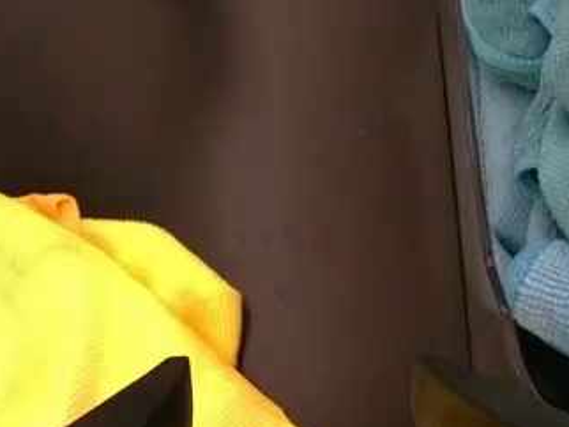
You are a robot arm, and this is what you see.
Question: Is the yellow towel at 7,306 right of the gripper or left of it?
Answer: Left

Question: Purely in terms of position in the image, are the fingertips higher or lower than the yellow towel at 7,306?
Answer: Lower

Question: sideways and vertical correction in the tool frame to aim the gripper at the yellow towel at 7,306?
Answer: Left: 11.0 cm, down: 3.0 cm

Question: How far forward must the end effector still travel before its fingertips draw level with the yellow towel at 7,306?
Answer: 12.2 cm

